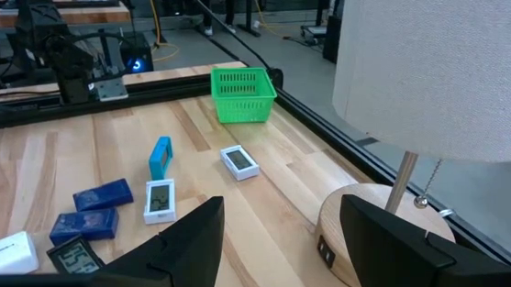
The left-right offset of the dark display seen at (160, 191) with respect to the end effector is 0.139 metres left.
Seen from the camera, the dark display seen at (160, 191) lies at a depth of 0.376 metres.
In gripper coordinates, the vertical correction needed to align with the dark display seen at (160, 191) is 0.111 metres down.
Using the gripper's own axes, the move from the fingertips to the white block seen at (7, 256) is 0.247 metres left, 0.124 metres down and 0.130 metres forward.
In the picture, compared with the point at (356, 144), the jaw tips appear lower.
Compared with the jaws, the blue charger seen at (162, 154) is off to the left.
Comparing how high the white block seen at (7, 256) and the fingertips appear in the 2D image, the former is lower.
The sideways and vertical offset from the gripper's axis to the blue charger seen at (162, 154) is 0.148 metres left and 0.080 metres down.
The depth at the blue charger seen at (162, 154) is 0.414 metres.
